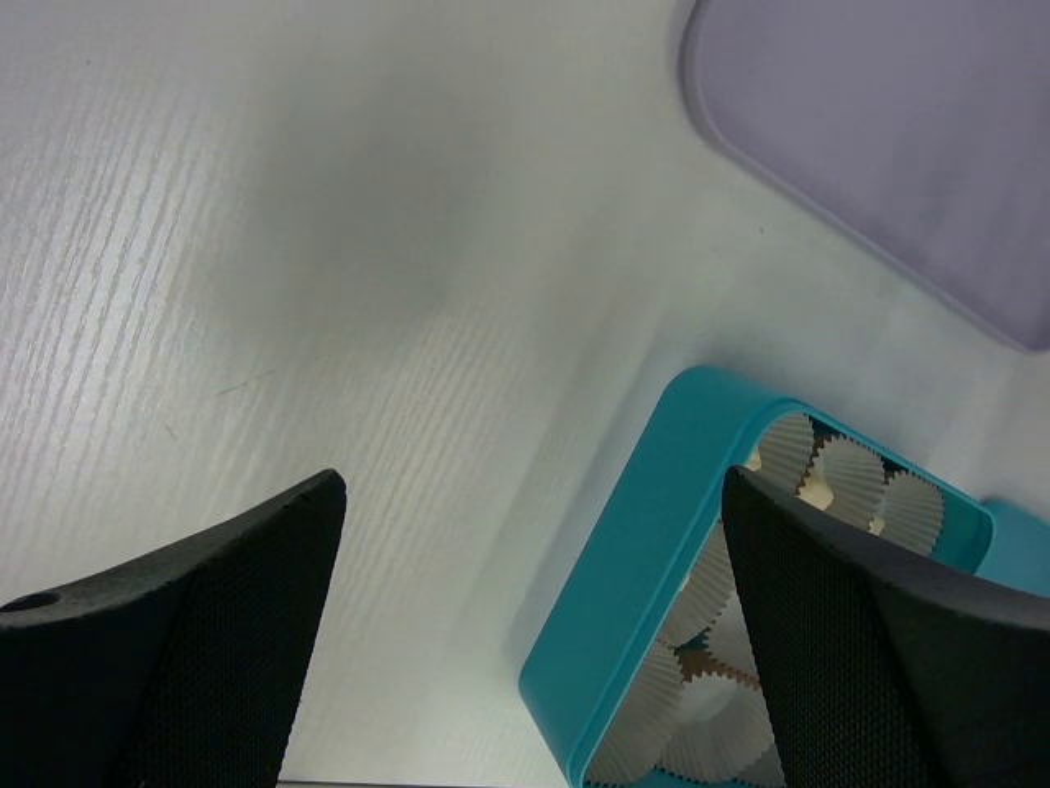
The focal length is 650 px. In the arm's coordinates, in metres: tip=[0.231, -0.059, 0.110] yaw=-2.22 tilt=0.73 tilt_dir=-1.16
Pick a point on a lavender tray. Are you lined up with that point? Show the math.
Lavender tray: pixel (898, 114)
Spot straight below the gripper: (421, 382)
Error right in the picture ≈ 0.225 m
Error up in the picture ≈ 0.104 m
Picture right, in the arm's axes = (cos(yaw), sin(yaw)) = (cos(-2.22), sin(-2.22)) = (-0.605, -0.797)
Picture up, in the arm's axes = (-sin(yaw), cos(yaw)) = (0.797, -0.605)
Move = error right × picture right + error up × picture up = 0.225 × (-0.605, -0.797) + 0.104 × (0.797, -0.605) = (-0.053, -0.242) m
Goal = tip + move = (0.231, -0.059) + (-0.053, -0.242) = (0.178, -0.301) m
Distance to move = √((-0.053)² + (-0.242)²) = 0.248 m
Lined up (within 0.02 m)? 0.248 ≥ 0.02, so no
